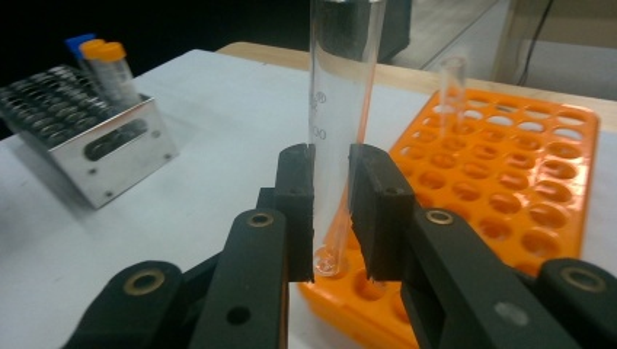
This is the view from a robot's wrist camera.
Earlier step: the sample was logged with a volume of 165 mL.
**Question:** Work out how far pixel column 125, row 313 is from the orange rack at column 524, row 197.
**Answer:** 219 mm

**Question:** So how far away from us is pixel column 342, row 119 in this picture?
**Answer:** 73 mm

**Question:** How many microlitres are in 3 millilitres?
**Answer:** 3,000 microlitres

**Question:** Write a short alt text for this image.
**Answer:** A black gripper holding a clear tube beside an orange tube rack.

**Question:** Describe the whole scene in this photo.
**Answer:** A black gripper holds a clear tube upright over a white surface, near an orange rack with rows of round holes. Another clear tube stands in the orange rack. To the left is a silver metal rack holding tubes with orange and blue caps.

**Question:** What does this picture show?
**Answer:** It shows a robotic-style gripper grasping a transparent tube on a work surface with an orange rack and a metal rack of capped tubes.

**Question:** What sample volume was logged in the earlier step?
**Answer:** 165 mL

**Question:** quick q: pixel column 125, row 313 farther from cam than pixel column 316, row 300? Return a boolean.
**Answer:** False

